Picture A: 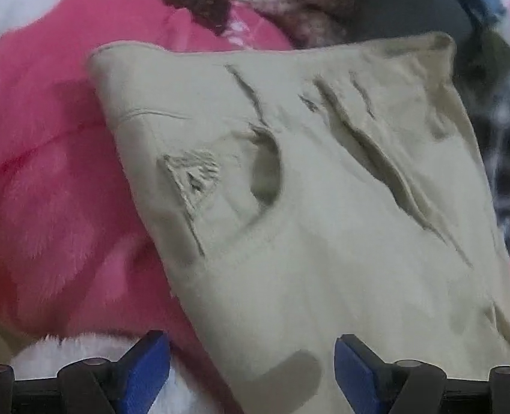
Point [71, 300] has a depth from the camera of 17.8 cm.
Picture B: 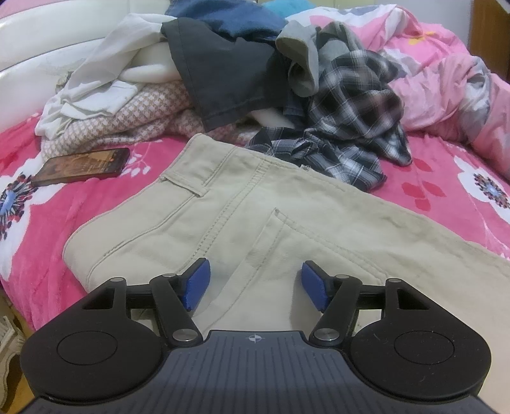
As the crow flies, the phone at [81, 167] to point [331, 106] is 39.6 cm.
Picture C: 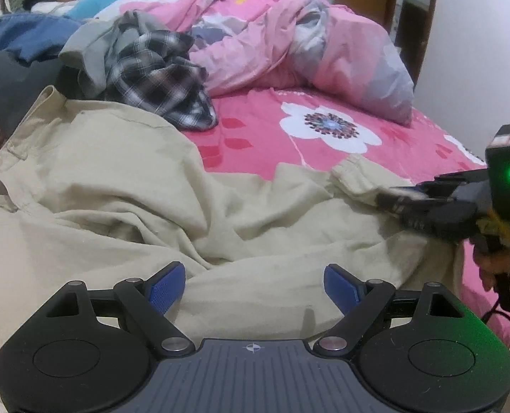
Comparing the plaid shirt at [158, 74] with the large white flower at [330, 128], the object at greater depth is the large white flower.
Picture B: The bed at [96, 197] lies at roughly 23.2 cm from the camera.
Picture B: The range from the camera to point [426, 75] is 49.7 cm.
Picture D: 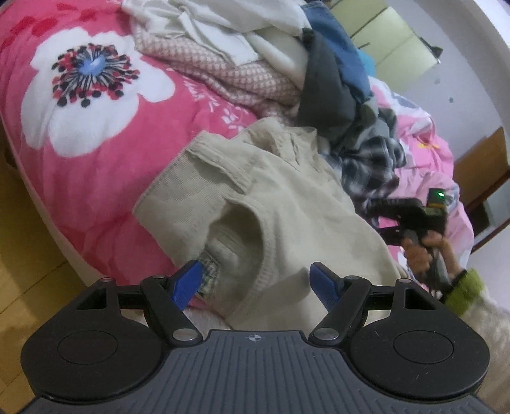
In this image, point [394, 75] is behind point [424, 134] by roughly 88.4 cm.
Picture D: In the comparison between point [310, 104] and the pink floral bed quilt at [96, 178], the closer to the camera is the pink floral bed quilt at [96, 178].
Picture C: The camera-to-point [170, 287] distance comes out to 11.9 cm.
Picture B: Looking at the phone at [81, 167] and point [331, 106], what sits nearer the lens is the phone at [81, 167].
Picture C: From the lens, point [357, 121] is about 62.8 cm away.
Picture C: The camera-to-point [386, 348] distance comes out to 5.7 cm.
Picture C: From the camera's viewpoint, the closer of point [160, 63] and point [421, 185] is point [421, 185].
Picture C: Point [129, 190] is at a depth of 23.0 cm.
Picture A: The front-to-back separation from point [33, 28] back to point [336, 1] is 22.1 cm.
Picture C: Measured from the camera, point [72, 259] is 19.1 cm away.
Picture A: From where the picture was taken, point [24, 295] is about 18.9 cm away.
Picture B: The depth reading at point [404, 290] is 8.1 cm.
